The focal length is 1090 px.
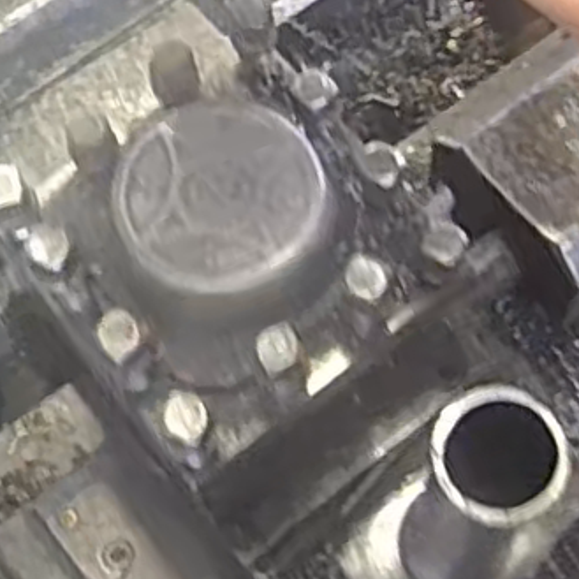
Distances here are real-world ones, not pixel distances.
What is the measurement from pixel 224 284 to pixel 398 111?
0.438 meters

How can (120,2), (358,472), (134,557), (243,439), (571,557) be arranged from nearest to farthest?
(243,439) → (358,472) → (134,557) → (120,2) → (571,557)

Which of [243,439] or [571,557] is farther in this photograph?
[571,557]

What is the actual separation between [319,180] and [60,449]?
29.5cm

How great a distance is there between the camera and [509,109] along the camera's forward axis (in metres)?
0.574

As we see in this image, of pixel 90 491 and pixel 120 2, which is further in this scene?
pixel 120 2

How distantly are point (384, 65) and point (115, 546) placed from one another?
418 mm

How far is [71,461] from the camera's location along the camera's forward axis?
25.53 inches

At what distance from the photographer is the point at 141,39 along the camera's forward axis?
67.5cm

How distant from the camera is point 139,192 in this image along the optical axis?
1.421 feet

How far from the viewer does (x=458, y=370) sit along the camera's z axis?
544mm

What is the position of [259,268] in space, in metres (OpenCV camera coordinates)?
(-0.011, -0.008, 0.417)

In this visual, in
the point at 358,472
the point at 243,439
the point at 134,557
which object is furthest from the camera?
the point at 134,557

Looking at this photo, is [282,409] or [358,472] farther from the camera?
[358,472]

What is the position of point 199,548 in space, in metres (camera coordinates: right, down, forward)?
(-0.048, 0.139, 0.589)

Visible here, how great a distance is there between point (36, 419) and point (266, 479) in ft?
0.588

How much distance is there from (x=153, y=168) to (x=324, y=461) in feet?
0.598

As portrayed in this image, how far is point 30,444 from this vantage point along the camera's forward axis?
0.649 m

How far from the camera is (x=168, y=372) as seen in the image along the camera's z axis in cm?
45.0

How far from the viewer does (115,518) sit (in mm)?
599

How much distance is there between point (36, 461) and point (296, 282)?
0.291 meters

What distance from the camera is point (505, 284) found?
0.582 meters

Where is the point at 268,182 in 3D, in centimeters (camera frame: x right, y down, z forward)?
(-0.8, -4.2, 43.3)
